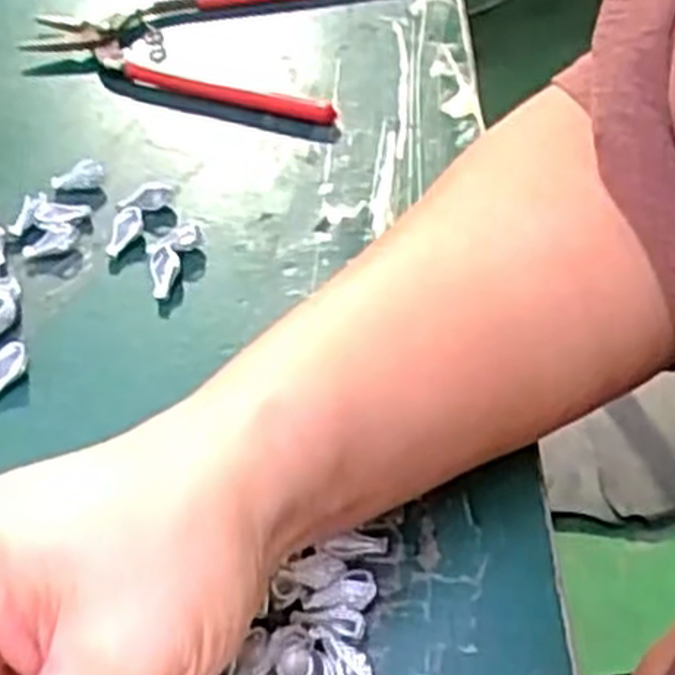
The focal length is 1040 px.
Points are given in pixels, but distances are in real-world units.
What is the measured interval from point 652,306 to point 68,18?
12.53 inches

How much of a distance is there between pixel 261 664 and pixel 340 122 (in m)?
0.234

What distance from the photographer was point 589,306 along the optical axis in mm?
286

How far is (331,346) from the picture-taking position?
255mm

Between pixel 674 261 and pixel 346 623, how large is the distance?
0.135 m

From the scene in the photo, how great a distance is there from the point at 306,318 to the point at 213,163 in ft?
0.569

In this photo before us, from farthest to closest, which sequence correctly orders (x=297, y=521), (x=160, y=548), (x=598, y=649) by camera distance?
(x=598, y=649) → (x=297, y=521) → (x=160, y=548)

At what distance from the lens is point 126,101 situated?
43.7 centimetres

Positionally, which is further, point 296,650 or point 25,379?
point 25,379

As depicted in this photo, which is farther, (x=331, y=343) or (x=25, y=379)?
(x=25, y=379)

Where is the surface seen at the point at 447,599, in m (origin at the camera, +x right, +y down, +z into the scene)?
(0.031, 0.073, 0.289)

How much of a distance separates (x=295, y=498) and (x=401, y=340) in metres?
0.052

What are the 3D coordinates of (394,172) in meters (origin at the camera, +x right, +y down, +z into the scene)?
(0.022, -0.065, 0.408)

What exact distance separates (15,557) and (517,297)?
5.83 inches

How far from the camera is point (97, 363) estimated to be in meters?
0.354

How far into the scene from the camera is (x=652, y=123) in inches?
11.73

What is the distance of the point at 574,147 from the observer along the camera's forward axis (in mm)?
311

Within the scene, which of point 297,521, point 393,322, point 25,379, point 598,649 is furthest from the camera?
point 598,649

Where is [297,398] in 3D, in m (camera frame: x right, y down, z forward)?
(-0.009, 0.014, 0.241)

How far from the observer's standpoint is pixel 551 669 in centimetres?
27.4

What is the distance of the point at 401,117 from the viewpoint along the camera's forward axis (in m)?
0.429

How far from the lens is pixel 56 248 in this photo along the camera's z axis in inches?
15.22

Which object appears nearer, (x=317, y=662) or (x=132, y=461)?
(x=132, y=461)
